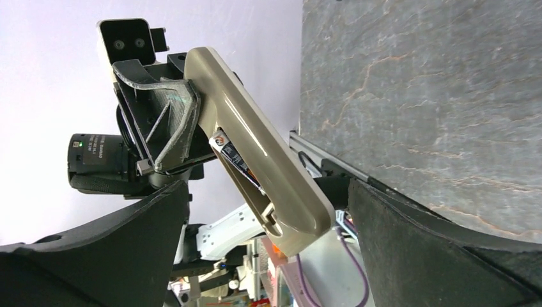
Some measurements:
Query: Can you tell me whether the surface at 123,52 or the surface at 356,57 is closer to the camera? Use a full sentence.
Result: When the surface at 123,52 and the surface at 356,57 are compared by distance to the camera, the closer is the surface at 123,52.
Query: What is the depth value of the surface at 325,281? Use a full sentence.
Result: From the lens, the surface at 325,281 is about 64.0 cm away.
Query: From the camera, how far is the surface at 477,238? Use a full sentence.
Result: Looking through the camera, the surface at 477,238 is about 7.1 cm away.
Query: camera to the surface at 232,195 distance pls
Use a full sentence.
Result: The surface at 232,195 lies at roughly 77.5 cm from the camera.
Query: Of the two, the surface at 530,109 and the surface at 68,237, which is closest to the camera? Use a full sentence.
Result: Weighing the surface at 530,109 against the surface at 68,237 for camera distance, the nearer is the surface at 68,237.
